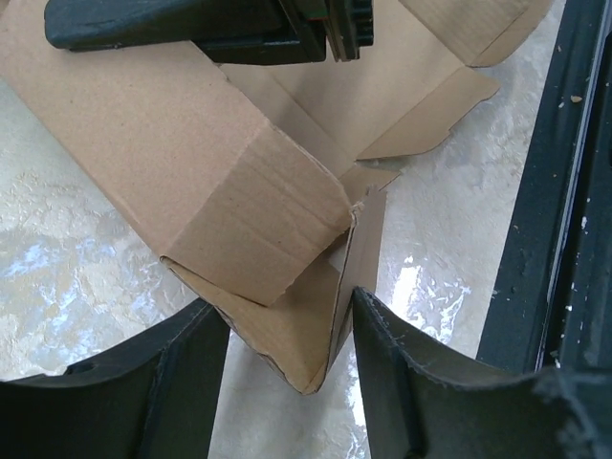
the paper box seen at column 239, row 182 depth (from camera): 11.1 centimeters.
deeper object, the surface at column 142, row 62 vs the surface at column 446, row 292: The surface at column 446, row 292.
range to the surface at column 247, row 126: 10.7 centimeters.
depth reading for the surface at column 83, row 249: 20.2 centimeters.
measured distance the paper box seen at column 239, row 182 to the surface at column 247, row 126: 1.6 centimeters.
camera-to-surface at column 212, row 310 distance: 11.8 centimeters.
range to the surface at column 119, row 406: 6.0 centimeters.
